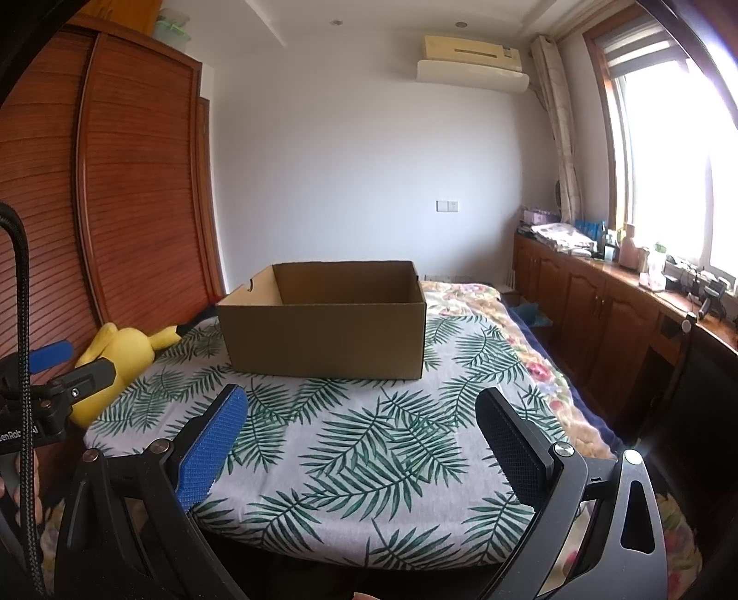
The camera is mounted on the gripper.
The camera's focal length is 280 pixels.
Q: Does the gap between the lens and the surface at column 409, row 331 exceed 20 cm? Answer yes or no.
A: yes
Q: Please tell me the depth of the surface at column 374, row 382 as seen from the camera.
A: 40.4 cm
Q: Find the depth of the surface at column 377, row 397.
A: 37.4 cm
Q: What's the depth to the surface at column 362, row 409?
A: 35.1 cm
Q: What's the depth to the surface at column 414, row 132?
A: 182.6 cm
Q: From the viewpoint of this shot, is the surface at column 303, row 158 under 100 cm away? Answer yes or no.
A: no
